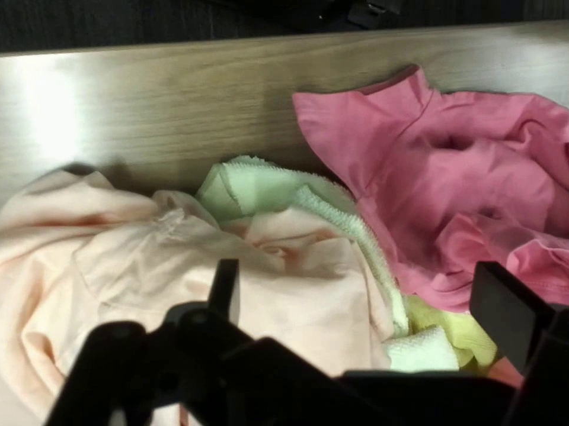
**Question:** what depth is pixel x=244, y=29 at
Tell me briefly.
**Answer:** About 38.6 inches from the camera.

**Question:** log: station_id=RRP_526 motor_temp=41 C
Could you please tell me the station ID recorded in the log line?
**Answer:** RRP_526

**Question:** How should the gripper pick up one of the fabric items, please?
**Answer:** Please pinch a loose fold gently and lift it slowly so that it doesn't drag the other fabrics along.

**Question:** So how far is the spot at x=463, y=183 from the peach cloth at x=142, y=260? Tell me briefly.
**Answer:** approx 8.1 inches

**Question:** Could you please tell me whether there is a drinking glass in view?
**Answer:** No, there isn't.

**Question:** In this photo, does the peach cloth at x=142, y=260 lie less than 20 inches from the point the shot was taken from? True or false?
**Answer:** true

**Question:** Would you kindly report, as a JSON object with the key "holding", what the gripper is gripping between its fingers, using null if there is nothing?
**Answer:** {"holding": null}

